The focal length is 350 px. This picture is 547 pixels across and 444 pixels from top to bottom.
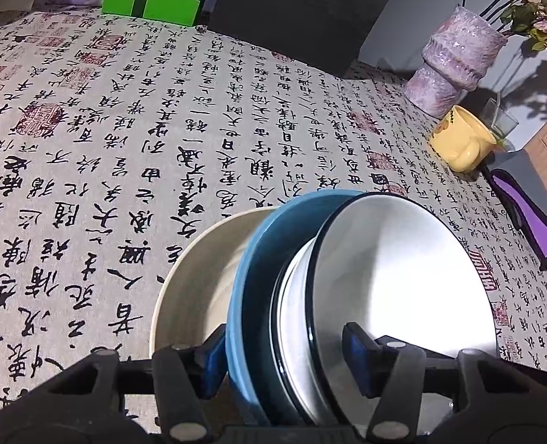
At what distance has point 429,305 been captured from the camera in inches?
6.89

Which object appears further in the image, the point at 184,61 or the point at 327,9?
the point at 327,9

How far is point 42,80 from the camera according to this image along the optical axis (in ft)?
1.000

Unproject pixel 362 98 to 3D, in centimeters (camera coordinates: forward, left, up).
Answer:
(55.9, -15.1, 21.6)

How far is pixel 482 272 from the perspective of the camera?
0.355m

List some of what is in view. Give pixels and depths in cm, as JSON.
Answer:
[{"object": "purple-grey pouch", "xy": [524, 206], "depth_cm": 46.7}, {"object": "yellow mug", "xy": [461, 143], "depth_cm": 48.0}]

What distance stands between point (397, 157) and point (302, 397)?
0.414 m

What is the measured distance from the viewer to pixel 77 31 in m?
0.402

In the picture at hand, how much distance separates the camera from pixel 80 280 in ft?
0.633

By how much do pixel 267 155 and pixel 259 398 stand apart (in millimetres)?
270

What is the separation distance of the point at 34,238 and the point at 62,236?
0.022 meters

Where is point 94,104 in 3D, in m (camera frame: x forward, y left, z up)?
(0.307, 0.183, 0.123)

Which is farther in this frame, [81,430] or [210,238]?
[210,238]

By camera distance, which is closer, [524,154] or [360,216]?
[360,216]

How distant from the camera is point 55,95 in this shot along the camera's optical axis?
0.296m

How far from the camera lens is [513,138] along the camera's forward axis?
0.779m

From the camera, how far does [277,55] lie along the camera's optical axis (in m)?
0.545

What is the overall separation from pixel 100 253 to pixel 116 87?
21.8 centimetres
